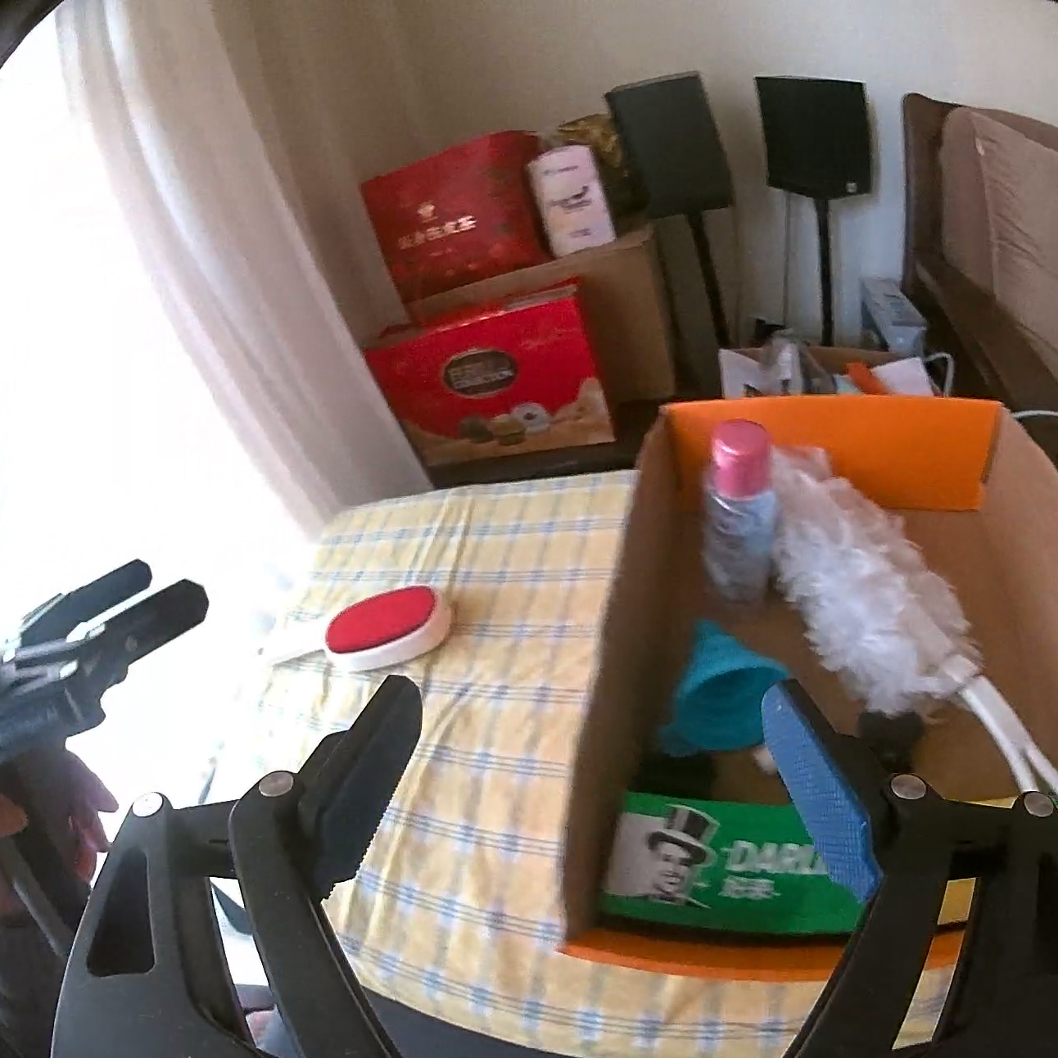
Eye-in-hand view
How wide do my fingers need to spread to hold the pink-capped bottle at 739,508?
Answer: 3.7cm
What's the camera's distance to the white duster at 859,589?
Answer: 22.4cm
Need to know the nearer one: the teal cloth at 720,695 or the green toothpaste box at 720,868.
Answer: The green toothpaste box
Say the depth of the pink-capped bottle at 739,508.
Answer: 23.8cm
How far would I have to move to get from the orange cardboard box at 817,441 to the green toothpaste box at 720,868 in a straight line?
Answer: 25.3cm
